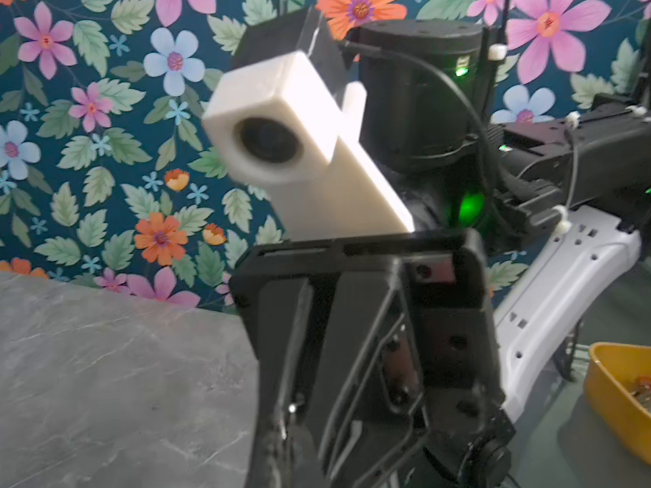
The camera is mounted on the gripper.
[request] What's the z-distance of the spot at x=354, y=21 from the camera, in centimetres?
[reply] about 59.7 cm
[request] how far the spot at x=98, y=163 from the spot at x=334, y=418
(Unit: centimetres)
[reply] about 67.7 cm
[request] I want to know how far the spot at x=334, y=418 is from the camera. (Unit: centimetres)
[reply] about 13.2 cm
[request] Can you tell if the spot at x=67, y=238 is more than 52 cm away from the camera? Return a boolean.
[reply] true
